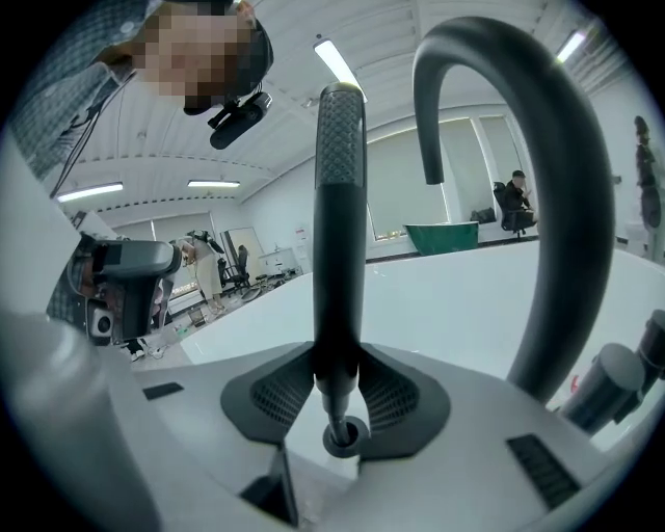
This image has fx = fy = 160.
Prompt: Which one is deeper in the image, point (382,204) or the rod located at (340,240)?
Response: point (382,204)

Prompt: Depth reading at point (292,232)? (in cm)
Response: 463 centimeters

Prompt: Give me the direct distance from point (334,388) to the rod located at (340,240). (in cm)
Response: 10 centimeters

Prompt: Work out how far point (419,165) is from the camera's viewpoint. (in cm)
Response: 305 centimeters

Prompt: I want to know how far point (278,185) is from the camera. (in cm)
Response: 439 centimeters

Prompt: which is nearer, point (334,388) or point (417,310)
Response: point (334,388)

